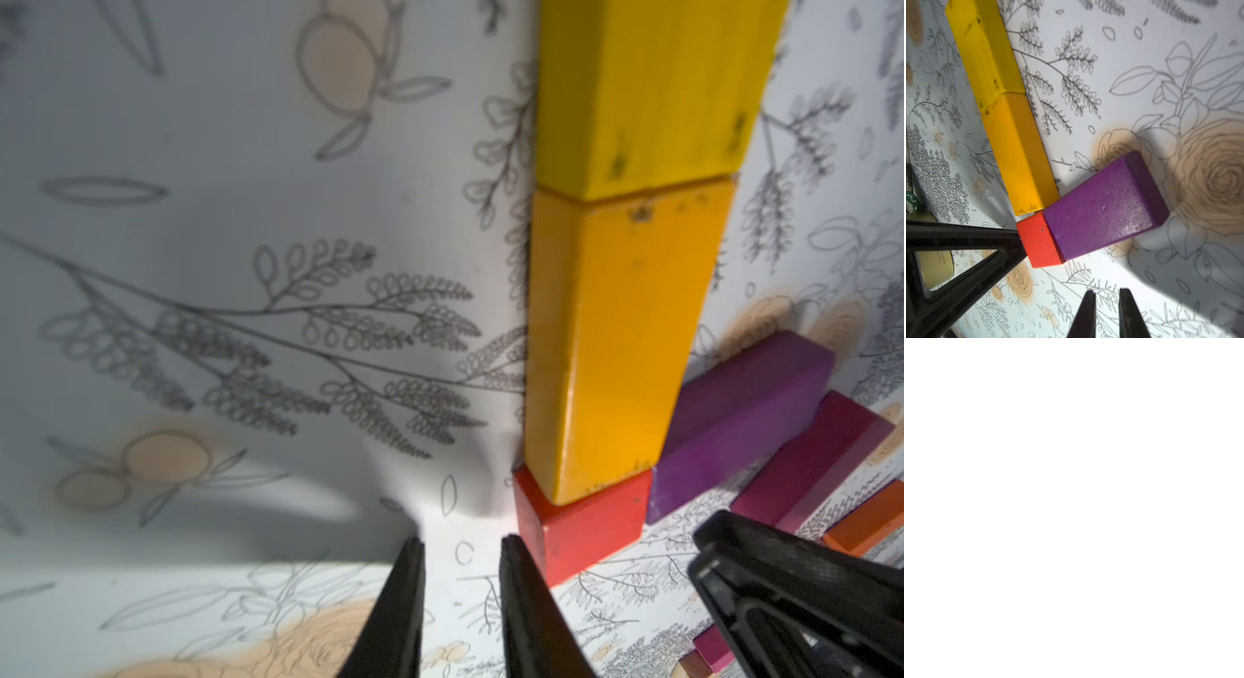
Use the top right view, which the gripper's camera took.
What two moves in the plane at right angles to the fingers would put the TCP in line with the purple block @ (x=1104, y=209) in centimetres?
left 0.1 centimetres and up 4.1 centimetres

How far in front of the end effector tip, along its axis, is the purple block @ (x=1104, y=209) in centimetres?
0.9 centimetres

